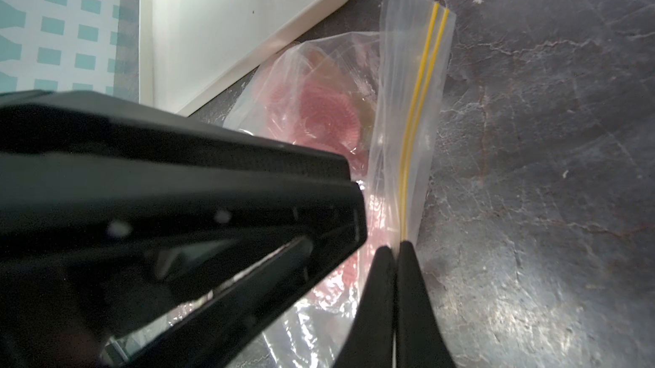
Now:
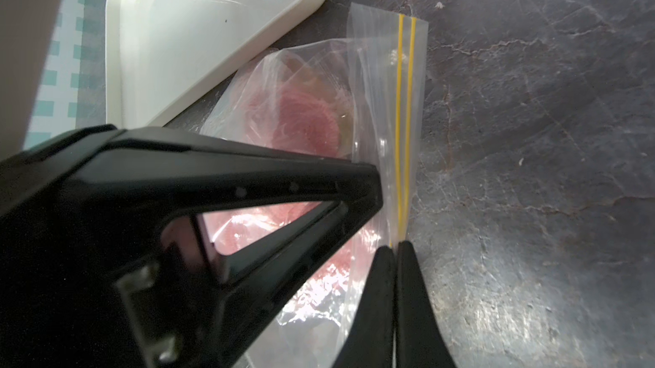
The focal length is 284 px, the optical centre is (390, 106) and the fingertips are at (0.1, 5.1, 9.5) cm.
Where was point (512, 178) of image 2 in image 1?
[554, 191]
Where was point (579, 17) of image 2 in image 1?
[641, 17]
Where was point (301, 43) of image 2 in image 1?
[324, 36]
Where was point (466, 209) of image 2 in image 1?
[501, 220]
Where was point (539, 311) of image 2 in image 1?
[580, 337]
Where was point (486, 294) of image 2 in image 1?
[519, 312]
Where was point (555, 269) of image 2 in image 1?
[600, 294]
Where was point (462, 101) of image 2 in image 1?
[500, 104]
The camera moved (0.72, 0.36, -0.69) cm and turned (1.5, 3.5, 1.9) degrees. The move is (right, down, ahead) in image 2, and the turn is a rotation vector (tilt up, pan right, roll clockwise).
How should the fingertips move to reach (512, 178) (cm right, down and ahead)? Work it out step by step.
Same point in image 1: (554, 191)
Lens distortion: small
With the camera's turn undone = (554, 191) rotated by (-1.5, -3.5, -1.9) degrees = (536, 191)
Parallax in x = 536 - 512 = 24 px
Pixels from centre = 536 - 390 = 146 px
Depth = (focal length * move right - pixels from centre * move ahead) / parallax = (284 * 0.72 - 146 * (-0.69)) / 24 = (204.48 - (-100.74)) / 24 = 305.22 / 24 = 12.7 cm
Right of the camera: about 5.4 cm
Down from the camera: about 3.0 cm
Offset = (right, down, depth) - fingertips = (5.4, 3.0, 12.7) - (0.1, 5.1, 9.5) = (5.3, -2.1, 3.2) cm
Would closing now pinch that exact spot? no
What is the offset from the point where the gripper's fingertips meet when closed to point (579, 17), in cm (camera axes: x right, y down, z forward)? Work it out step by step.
Same point in image 1: (641, 17)
Lens distortion: small
With the camera's turn undone = (641, 17) rotated by (-1.5, -3.5, -1.9) degrees = (607, 22)
Parallax in x = 607 - 579 = 28 px
Pixels from centre = 607 - 390 = 217 px
Depth = (focal length * move right - pixels from centre * move ahead) / parallax = (284 * 0.72 - 217 * (-0.69)) / 28 = (204.48 - (-149.73)) / 28 = 354.21 / 28 = 12.7 cm
Right of the camera: about 8.5 cm
Down from the camera: about -3.7 cm
Offset = (right, down, depth) - fingertips = (8.5, -3.7, 12.7) - (0.1, 5.1, 9.5) = (8.4, -8.8, 3.2) cm
Would closing now pinch that exact spot? no
